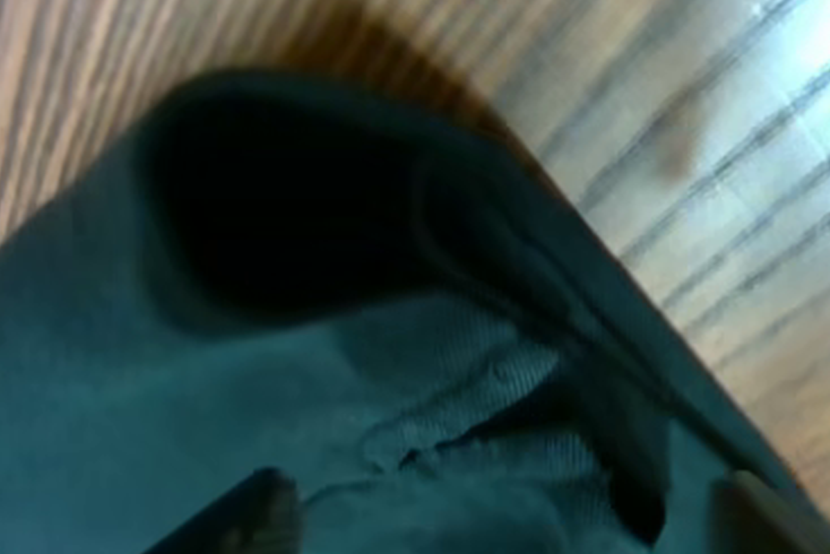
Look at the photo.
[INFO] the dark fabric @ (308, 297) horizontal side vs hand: left
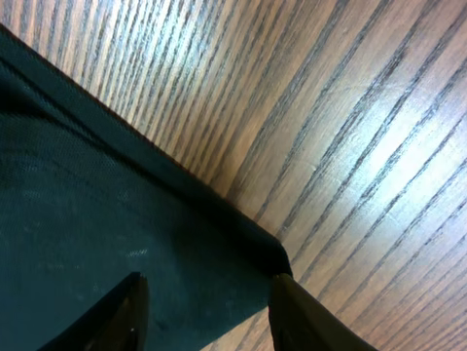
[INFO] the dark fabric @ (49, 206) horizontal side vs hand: left
